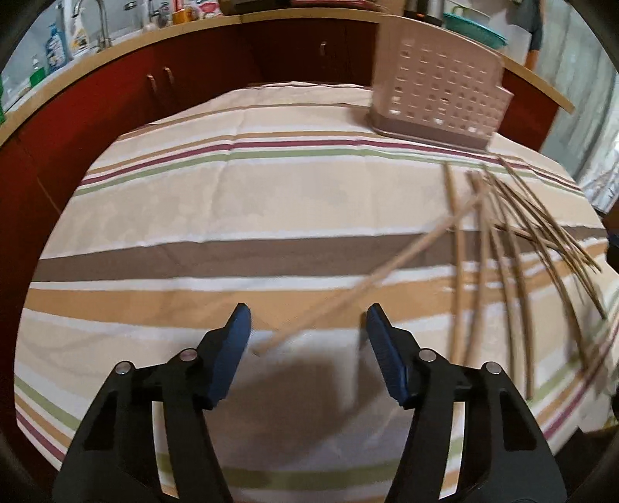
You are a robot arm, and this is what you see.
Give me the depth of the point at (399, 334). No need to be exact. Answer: Its depth is about 9 cm.
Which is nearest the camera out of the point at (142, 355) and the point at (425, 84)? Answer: The point at (142, 355), it seems.
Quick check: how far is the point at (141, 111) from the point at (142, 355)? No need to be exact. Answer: Estimated: 62 cm.
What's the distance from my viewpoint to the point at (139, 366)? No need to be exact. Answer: 10 cm from the camera.
